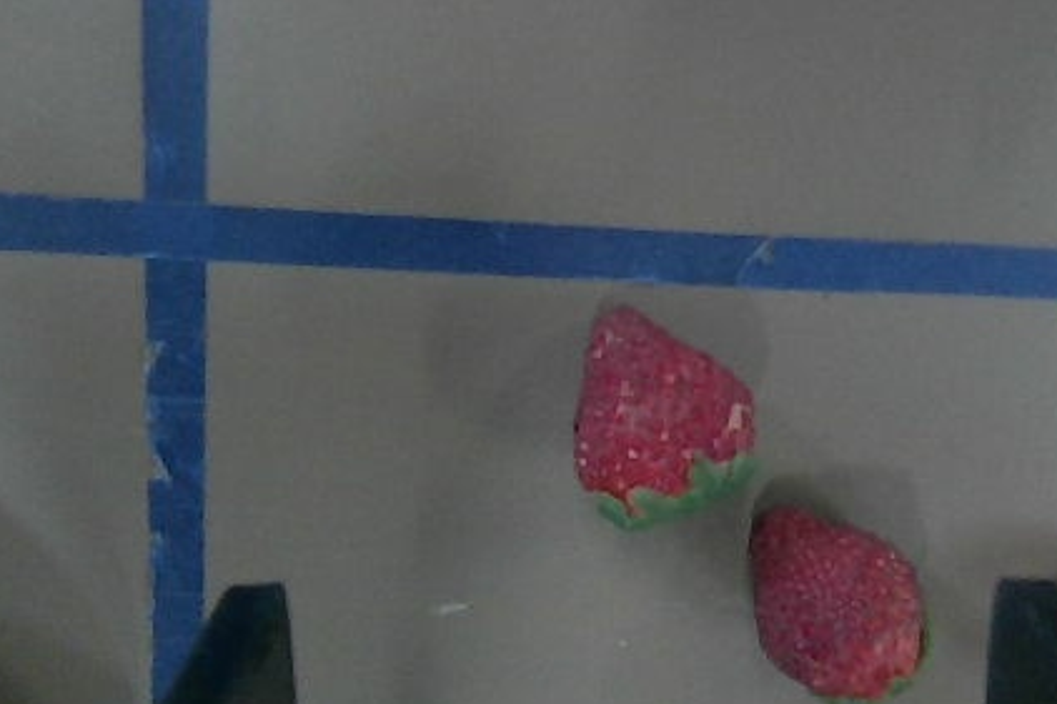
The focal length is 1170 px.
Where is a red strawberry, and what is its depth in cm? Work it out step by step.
Pixel: (665, 427)
Edges: (658, 519), (672, 337)
Apparent size = sqrt((672 - 658)^2 + (519 - 337)^2) = 183 px
Physical size: about 3.0 cm
Depth = focal length * physical size / apparent size = 1170 * 3.0 / 183 = 19.2 cm
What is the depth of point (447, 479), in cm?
21.4
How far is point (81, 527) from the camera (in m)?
0.206
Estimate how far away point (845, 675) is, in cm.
20.9
